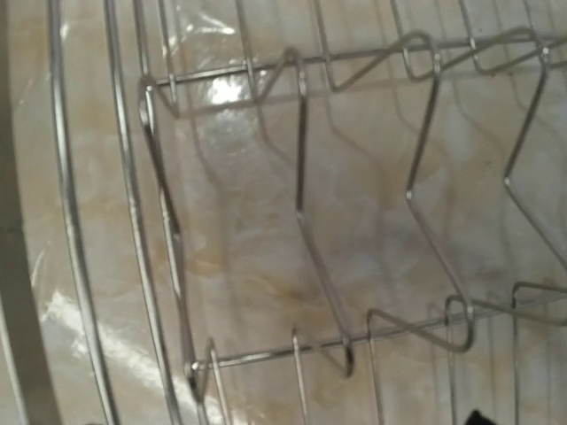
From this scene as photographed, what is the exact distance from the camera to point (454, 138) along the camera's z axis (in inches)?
7.66

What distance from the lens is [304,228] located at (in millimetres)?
193

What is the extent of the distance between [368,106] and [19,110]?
0.520 feet

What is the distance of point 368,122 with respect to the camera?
19.3 centimetres

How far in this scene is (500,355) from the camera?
0.197 m

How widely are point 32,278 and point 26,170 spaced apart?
0.049m

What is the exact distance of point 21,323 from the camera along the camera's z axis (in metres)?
0.190

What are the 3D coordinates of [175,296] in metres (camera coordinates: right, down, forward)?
(-0.045, 0.036, 0.192)

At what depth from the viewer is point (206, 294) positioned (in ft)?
0.630

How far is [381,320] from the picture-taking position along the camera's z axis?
0.195 m

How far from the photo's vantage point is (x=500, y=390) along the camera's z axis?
0.646ft

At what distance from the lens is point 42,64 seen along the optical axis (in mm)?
188

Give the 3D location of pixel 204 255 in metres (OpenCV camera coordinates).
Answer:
(-0.032, 0.018, 0.192)

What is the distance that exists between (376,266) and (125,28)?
0.155 meters

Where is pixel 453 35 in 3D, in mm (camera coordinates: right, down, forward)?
(81, -82, 194)

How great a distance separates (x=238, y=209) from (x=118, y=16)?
0.342 feet

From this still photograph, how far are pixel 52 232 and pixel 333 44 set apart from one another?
0.151 metres

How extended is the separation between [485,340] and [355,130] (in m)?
0.115
